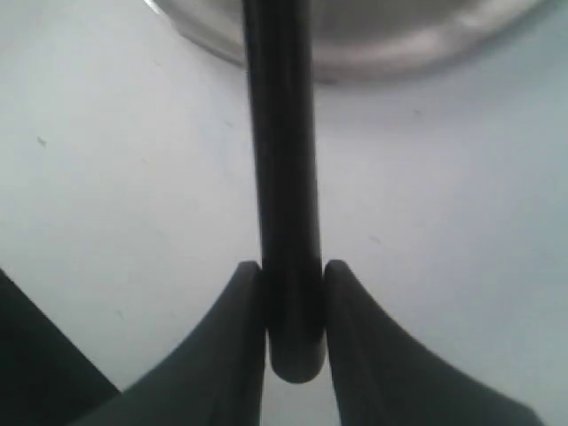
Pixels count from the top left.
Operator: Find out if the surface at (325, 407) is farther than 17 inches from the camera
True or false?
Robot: false
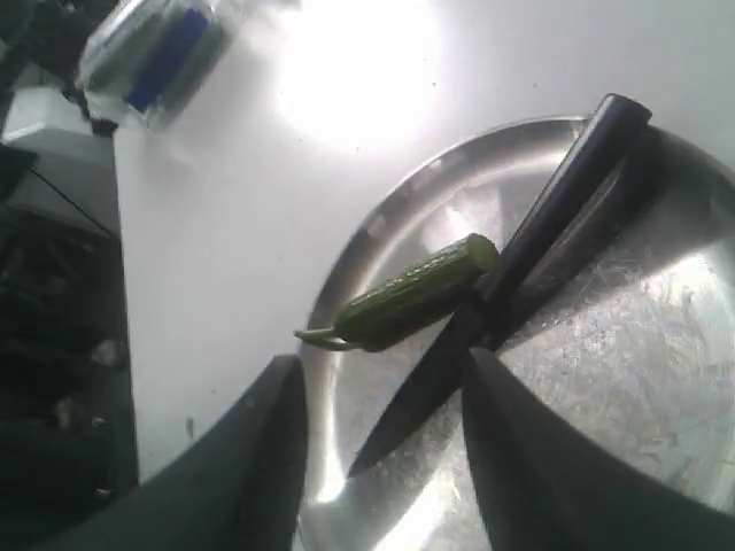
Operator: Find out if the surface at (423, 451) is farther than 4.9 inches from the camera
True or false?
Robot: true
